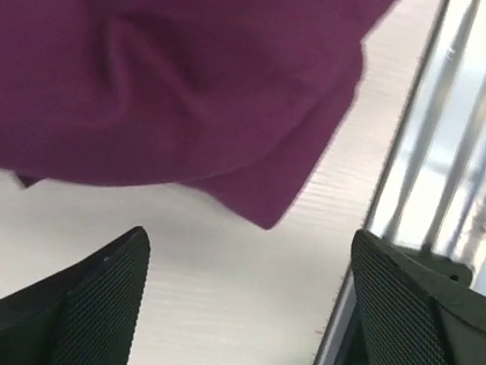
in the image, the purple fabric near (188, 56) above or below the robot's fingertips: above
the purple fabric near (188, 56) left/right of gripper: left
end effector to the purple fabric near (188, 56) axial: 9.9 centimetres
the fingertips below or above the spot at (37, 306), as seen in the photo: above
